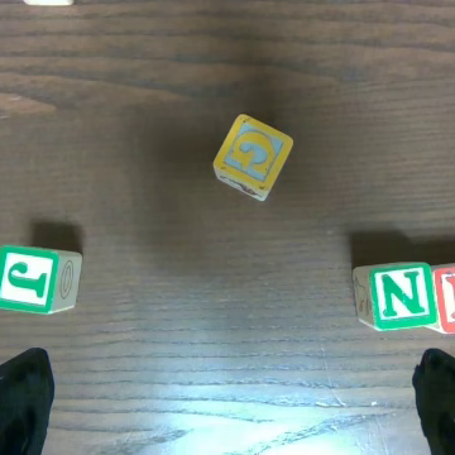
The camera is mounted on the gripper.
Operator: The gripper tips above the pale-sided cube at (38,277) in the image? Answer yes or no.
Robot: no
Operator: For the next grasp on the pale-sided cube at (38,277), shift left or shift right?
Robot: left
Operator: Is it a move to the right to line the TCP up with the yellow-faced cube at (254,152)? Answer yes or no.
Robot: yes
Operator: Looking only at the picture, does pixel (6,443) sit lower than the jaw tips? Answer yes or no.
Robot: yes
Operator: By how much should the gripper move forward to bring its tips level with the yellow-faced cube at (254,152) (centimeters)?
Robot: 12 centimeters
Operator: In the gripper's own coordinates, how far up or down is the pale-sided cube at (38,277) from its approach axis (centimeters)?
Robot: down 4 centimeters
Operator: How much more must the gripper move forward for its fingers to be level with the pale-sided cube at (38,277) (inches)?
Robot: 4 inches
